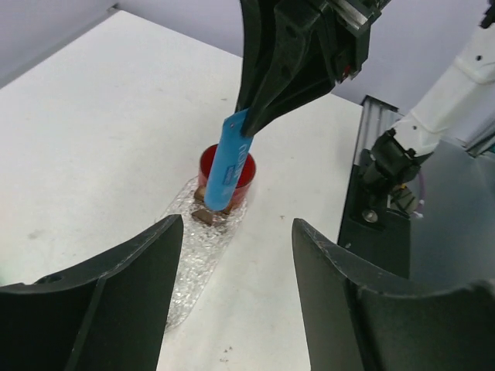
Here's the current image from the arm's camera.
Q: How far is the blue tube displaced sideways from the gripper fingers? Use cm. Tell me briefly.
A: Maybe 0.7cm to the left.
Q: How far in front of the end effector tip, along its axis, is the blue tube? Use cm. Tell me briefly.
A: I'd say 10.5cm.
